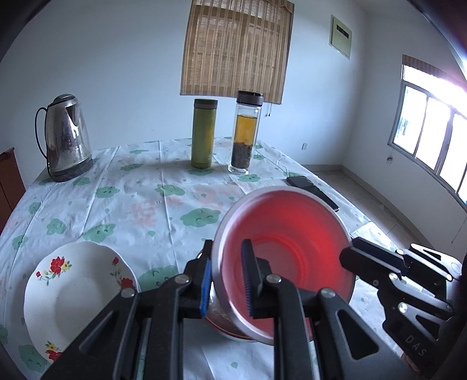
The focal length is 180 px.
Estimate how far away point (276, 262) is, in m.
0.155
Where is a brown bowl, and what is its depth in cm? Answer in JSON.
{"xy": [225, 329], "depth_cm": 12.7}
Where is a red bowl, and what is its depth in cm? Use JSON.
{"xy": [289, 251], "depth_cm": 15.9}
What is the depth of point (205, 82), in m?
1.487
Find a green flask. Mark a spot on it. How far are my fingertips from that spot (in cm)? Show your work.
Where the fingertips would meet: pixel (228, 246), depth: about 13.1 cm
Green flask: pixel (203, 133), depth: about 43.1 cm
Ahead = object depth - fingertip depth = 43.1 - 13.1 = 30.0 cm
Right of the fingertips: about -6.2 cm
Down from the fingertips: about -20.4 cm
Total distance = sqrt(ahead^2 + right^2 + down^2) = sqrt(30.0^2 + (-6.2)^2 + (-20.4)^2) = 36.8 cm
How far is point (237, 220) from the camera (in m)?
0.126
